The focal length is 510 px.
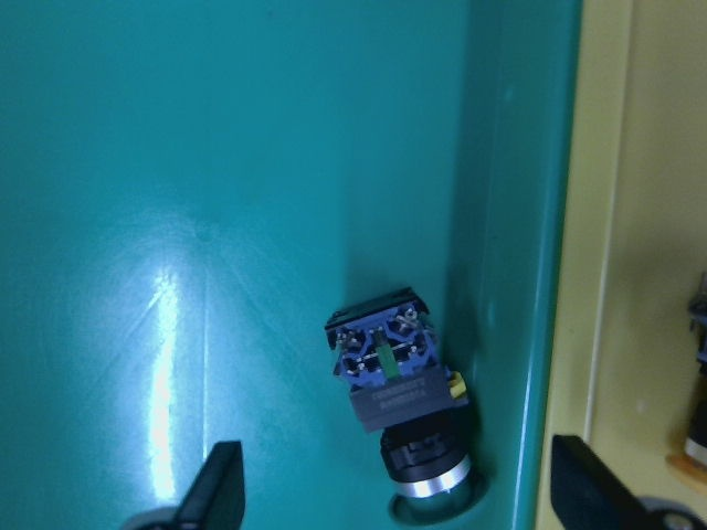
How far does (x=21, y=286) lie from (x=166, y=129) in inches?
3.36

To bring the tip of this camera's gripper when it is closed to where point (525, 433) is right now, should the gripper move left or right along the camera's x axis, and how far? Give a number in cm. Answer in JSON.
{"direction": "right", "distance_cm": 4.6}

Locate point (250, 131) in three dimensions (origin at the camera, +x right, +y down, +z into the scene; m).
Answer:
(-0.041, -0.048, 0.189)

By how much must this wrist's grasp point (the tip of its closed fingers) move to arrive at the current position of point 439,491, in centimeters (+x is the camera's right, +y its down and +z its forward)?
(1.6, 1.7, 1.1)

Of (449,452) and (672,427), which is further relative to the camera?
(672,427)

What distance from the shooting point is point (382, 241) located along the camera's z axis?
192 millimetres

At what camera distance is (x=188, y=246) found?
7.68 inches

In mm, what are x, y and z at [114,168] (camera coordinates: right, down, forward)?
(-93, -35, 193)

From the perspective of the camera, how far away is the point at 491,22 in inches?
7.12

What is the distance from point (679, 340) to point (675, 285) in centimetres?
2.1

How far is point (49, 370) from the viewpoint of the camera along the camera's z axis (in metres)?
0.20

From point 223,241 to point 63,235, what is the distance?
0.06 metres

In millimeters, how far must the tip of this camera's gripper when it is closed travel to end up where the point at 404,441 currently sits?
14

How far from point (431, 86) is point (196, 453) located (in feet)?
0.55

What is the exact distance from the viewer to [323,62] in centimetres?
18.5

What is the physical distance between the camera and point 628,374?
19.2cm

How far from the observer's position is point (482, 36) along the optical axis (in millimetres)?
181

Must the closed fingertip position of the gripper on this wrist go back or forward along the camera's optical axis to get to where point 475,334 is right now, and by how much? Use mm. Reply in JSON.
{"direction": "forward", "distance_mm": 34}

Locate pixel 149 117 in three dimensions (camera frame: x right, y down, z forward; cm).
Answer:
(-7.8, -5.4, 19.0)

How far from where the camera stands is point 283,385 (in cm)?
20.0

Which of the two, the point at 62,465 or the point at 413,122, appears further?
the point at 62,465

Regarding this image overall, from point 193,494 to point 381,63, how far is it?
14.9 centimetres

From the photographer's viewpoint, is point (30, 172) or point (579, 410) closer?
point (579, 410)

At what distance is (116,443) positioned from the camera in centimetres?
20.6

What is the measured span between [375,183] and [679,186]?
0.359 ft
